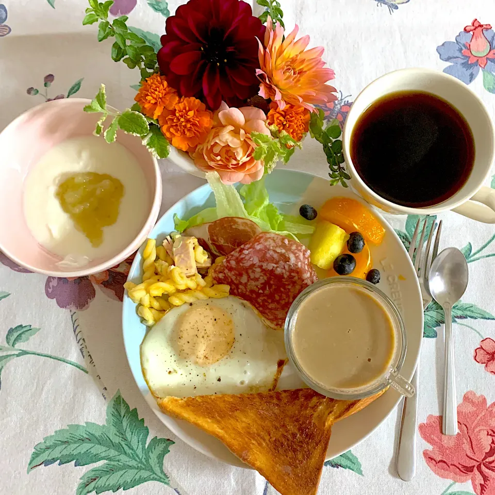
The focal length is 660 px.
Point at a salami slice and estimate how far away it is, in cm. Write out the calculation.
Position in the image: (267, 275)
Edge pixels: (212, 270), (317, 278)
Size in the image = sqrt((317 - 212)^2 + (278 - 270)^2) = 105 px
True size ≈ 8.0 cm
Distance from the camera = focal length * true size / size in the image = 660 * 8.0 / 105 = 50.3 cm
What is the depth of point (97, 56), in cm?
53.1
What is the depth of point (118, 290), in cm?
52.2
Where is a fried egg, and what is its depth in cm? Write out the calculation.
Position in the image: (212, 350)
Edge pixels: (141, 355), (283, 346)
Size in the image = sqrt((283 - 141)^2 + (355 - 346)^2) = 142 px
True size ≈ 11.0 cm
Distance from the camera = focal length * true size / size in the image = 660 * 11.0 / 142 = 51.1 cm
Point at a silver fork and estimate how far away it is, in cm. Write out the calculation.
Position in the image: (412, 402)
Edge pixels: (406, 480), (426, 218)
Size in the image = sqrt((426 - 406)^2 + (480 - 218)^2) = 263 px
True size ≈ 20.2 cm
Distance from the camera = focal length * true size / size in the image = 660 * 20.2 / 263 = 50.7 cm
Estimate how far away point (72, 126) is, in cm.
49.0
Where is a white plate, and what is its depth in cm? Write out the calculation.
Position in the image: (390, 284)
Edge pixels: (124, 342), (417, 284)
Size in the image = sqrt((417 - 124)^2 + (342 - 284)^2) = 299 px
True size ≈ 22.7 cm
Distance from the camera = focal length * true size / size in the image = 660 * 22.7 / 299 = 50.1 cm
